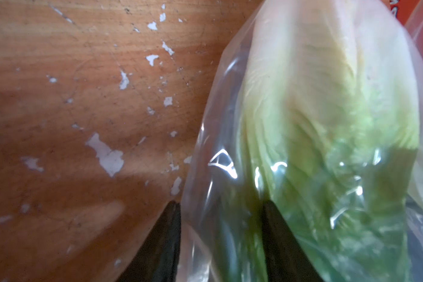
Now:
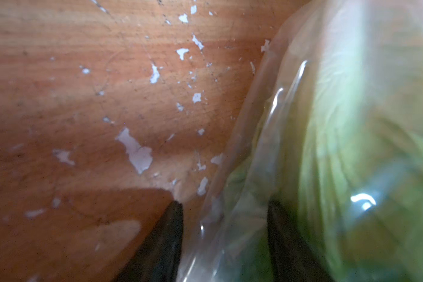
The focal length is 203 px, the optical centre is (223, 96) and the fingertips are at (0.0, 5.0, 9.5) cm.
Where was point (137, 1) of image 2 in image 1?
[104, 11]
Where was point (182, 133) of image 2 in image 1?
[154, 136]
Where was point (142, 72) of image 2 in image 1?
[111, 79]
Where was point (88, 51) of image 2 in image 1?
[54, 61]
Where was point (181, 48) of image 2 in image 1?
[151, 55]
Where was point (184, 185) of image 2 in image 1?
[157, 185]
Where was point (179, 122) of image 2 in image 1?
[150, 125]
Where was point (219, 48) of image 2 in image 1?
[189, 53]
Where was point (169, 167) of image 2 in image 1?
[141, 168]
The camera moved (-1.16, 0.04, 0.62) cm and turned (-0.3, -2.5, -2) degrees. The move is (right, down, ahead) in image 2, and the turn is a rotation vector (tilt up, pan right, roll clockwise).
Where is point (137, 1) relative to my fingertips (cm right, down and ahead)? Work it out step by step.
In image 1: (104, 11)
Lens distortion: small
With the camera's turn undone = (104, 11) rotated by (0.3, 2.5, 2) degrees = (118, 8)
Disparity in x = 118 - 137 = -19 px
Pixels from centre = 118 - 223 = -105 px
Depth = (focal length * move right - pixels from centre * move ahead) / disparity = (203 * (-1.16) - (-105) * 0.62) / (-19) = (-235.48 - (-65.1)) / (-19) = -170.38 / (-19) = 9.0 cm
Right of the camera ≈ -3.8 cm
Down from the camera ≈ -3.9 cm
Offset = (right, down, depth) - fingertips = (-3.8, -3.9, 9.0) - (0.0, 5.0, 9.5) = (-3.8, -8.9, -0.5) cm
Is that point where the fingertips would close? no
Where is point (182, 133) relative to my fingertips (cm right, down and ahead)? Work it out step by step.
In image 1: (154, 136)
Lens distortion: small
With the camera's turn undone = (154, 136) rotated by (0.3, 2.5, 2) degrees = (162, 132)
Disparity in x = 162 - 182 = -20 px
Pixels from centre = 162 - 223 = -61 px
Depth = (focal length * move right - pixels from centre * move ahead) / disparity = (203 * (-1.16) - (-61) * 0.62) / (-20) = (-235.48 - (-37.82)) / (-20) = -197.66 / (-20) = 9.9 cm
Right of the camera = (x - centre x) * depth / focal length = (182 - 223) * 9.9 / 203 = -2.0 cm
Down from the camera = (y - centre y) * depth / focal length = (133 - 96) * 9.9 / 203 = 1.8 cm
Offset = (right, down, depth) - fingertips = (-2.0, 1.8, 9.9) - (0.0, 5.0, 9.5) = (-2.0, -3.2, 0.4) cm
Is that point where the fingertips would close? no
